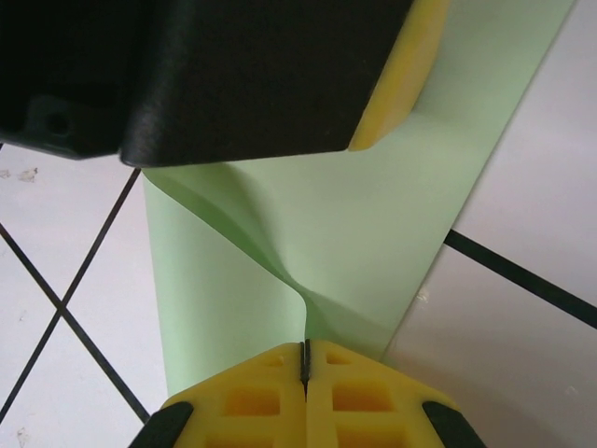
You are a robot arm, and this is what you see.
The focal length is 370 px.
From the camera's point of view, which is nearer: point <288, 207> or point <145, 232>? point <288, 207>
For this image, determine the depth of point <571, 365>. 3.0 inches
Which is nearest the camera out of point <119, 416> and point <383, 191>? point <383, 191>
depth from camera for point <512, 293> 3.3 inches
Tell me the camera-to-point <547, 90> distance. 3.4 inches
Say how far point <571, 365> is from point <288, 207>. 3.1 inches
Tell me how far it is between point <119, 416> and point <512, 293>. 5.1 inches
